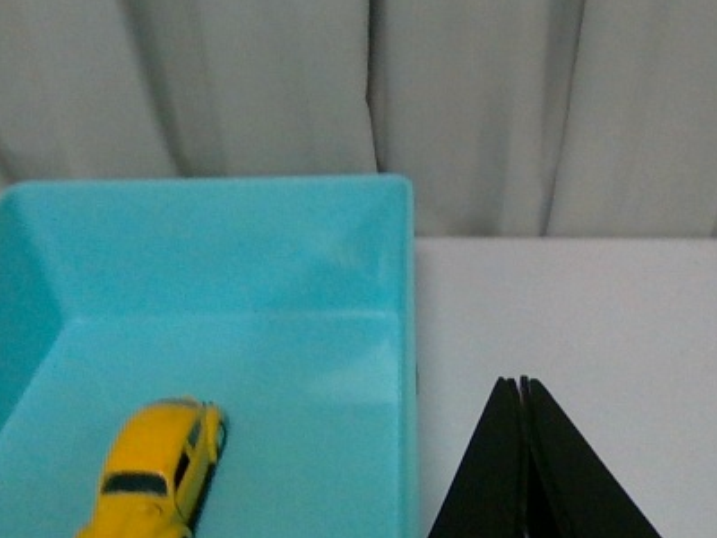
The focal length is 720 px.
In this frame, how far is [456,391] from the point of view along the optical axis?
1.408ft

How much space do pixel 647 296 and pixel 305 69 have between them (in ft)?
0.919

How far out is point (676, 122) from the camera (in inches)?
18.15

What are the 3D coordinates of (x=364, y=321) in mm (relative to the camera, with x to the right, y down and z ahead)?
(5, 35, 481)

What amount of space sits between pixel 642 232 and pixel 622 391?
0.165 meters

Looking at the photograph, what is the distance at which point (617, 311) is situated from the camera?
18.74 inches

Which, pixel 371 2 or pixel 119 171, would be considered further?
pixel 119 171

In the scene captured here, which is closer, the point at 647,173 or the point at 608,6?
the point at 608,6

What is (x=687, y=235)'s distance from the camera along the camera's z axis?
533 millimetres

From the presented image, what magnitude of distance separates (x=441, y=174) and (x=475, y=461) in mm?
447

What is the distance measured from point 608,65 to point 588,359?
0.188m

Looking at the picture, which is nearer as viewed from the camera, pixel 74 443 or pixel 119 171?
pixel 74 443

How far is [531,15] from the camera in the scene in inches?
16.67

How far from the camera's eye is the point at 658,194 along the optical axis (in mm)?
506

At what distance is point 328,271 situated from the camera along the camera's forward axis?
18.42 inches

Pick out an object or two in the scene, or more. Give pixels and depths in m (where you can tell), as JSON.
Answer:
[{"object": "yellow beetle toy", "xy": [147, 494], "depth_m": 0.339}, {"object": "turquoise bin", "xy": [228, 259]}]

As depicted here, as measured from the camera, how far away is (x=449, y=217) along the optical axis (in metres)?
0.545

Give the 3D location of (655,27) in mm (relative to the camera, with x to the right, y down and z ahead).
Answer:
(183, -149, 417)
